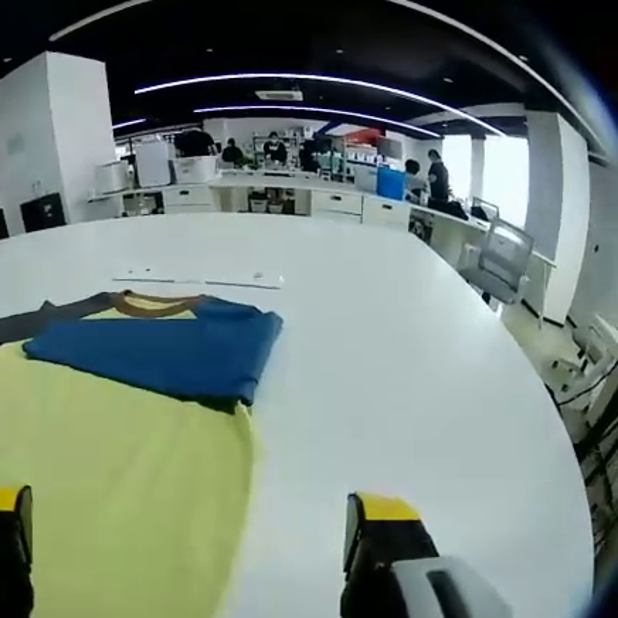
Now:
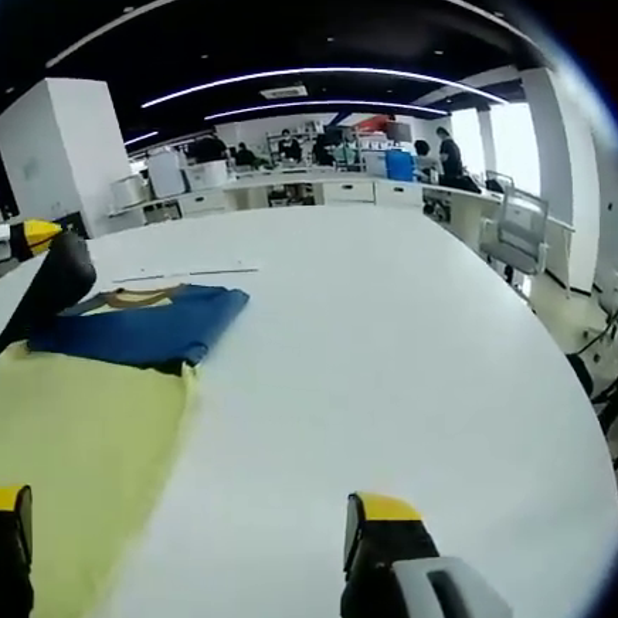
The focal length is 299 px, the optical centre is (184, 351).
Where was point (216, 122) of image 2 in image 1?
[204, 116]
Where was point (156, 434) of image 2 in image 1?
[222, 487]
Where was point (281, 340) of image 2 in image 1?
[326, 378]
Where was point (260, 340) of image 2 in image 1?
[305, 376]
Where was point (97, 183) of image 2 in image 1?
[81, 165]
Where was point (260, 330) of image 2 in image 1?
[302, 364]
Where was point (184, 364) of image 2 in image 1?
[240, 403]
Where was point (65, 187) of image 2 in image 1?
[48, 167]
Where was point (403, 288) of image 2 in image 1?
[422, 327]
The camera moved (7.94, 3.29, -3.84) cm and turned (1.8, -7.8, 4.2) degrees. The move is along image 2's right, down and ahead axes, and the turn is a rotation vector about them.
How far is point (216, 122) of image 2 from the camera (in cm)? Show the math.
In image 1: (204, 116)
Lens distortion: too large to triangulate
Estimated depth ≈ 508.2 cm
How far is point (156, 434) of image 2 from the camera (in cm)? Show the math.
In image 1: (222, 487)
Lens distortion: too large to triangulate
Estimated depth ≈ 21.9 cm
